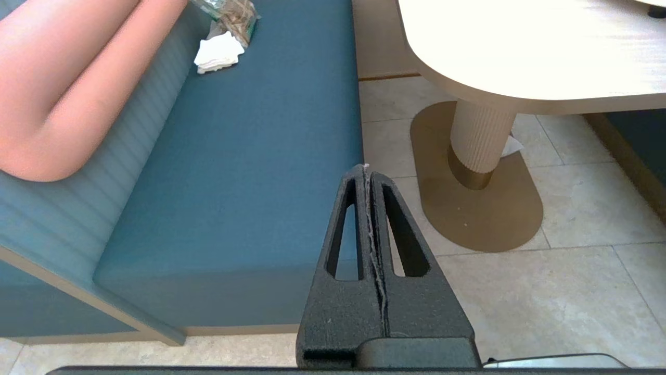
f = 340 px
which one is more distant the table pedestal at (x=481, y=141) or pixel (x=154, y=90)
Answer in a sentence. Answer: Of the table pedestal at (x=481, y=141) and pixel (x=154, y=90), the one with the larger depth is the table pedestal at (x=481, y=141).
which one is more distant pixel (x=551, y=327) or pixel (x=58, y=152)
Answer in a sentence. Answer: Of pixel (x=551, y=327) and pixel (x=58, y=152), the one with the larger depth is pixel (x=551, y=327).
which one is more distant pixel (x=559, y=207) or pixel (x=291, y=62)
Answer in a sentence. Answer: Of pixel (x=559, y=207) and pixel (x=291, y=62), the one with the larger depth is pixel (x=559, y=207).
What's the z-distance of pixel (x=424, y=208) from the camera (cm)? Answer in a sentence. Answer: The camera sees pixel (x=424, y=208) at a depth of 117.1 cm.
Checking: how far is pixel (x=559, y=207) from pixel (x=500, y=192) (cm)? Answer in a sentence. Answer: The real-world distance between pixel (x=559, y=207) and pixel (x=500, y=192) is approximately 18.8 cm.
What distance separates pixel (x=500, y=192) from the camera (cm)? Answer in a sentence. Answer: From the viewpoint of this photo, pixel (x=500, y=192) is 117.6 cm away.
